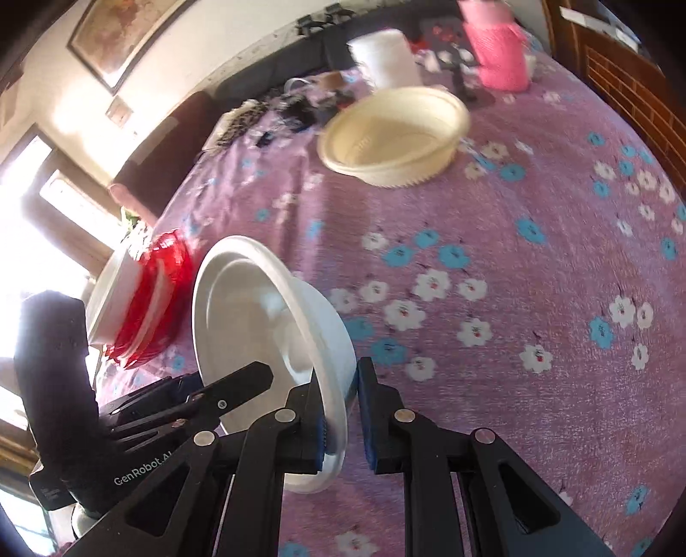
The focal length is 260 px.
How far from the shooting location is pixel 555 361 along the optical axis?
0.376 feet

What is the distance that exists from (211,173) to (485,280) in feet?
1.79

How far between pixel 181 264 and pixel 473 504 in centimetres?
31.5

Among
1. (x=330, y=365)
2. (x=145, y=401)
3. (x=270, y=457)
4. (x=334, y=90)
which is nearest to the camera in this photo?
(x=270, y=457)

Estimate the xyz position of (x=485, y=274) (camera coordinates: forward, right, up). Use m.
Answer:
(0.158, 0.099, 0.015)

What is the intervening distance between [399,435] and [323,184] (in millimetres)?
255

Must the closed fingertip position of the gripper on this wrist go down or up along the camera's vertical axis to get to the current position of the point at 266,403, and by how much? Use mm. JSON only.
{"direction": "down", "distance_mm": 33}

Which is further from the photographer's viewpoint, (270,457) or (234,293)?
(234,293)

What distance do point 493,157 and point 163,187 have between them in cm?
157.5

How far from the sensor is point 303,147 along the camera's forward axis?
33.1 centimetres

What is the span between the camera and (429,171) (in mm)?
191

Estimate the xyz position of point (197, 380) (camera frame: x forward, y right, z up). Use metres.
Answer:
(0.162, -0.101, -0.060)

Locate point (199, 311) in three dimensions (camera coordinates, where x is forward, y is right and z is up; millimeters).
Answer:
(154, -90, -10)

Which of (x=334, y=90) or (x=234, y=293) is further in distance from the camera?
(x=334, y=90)

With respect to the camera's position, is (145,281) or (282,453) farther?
(145,281)

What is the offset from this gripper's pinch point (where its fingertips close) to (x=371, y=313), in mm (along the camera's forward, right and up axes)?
(53, 22, 24)

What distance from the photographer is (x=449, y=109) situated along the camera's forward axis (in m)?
0.19

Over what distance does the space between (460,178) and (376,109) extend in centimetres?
13.1

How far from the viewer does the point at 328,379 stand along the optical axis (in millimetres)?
80

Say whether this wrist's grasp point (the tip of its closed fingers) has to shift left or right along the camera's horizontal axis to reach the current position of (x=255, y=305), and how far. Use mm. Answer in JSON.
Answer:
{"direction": "left", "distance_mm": 53}

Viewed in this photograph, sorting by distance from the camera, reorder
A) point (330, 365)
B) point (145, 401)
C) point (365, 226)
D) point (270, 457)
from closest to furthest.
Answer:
point (270, 457), point (330, 365), point (145, 401), point (365, 226)

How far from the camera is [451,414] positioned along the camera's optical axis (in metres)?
0.13

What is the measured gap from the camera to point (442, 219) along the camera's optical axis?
189mm

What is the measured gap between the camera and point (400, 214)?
0.685 ft

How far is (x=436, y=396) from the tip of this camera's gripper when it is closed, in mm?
62

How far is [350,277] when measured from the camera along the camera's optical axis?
202mm

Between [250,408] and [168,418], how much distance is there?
0.07 meters
